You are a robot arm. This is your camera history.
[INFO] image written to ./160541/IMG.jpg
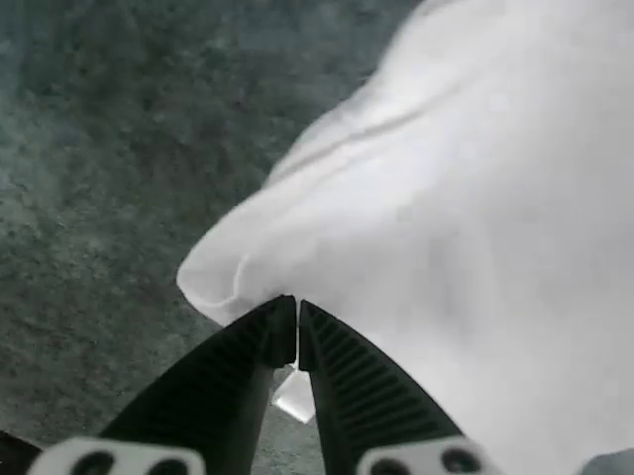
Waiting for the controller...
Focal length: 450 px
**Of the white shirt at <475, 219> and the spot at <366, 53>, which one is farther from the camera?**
white shirt at <475, 219>

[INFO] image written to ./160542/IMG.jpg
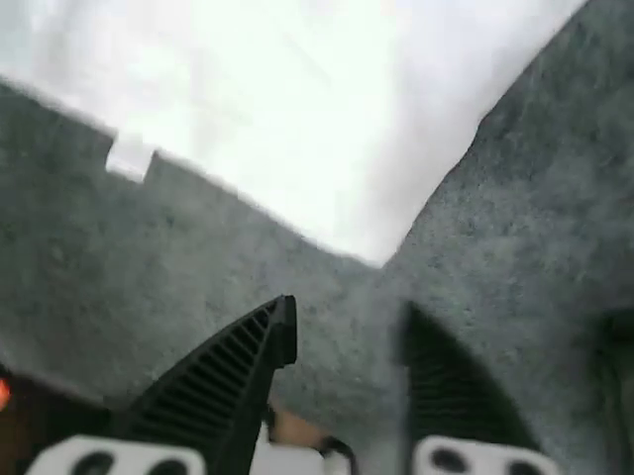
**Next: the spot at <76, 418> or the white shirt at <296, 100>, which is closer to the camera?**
white shirt at <296, 100>

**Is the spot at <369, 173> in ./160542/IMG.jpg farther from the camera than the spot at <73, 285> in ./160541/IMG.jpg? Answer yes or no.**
Yes

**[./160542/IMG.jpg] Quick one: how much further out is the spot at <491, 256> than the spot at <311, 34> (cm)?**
4.1

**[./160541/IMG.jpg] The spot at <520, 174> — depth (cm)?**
13.3

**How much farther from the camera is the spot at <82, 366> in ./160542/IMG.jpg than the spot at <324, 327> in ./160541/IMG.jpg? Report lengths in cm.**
12.7

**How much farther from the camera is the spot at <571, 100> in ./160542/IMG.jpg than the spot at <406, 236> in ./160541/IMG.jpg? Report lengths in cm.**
4.5

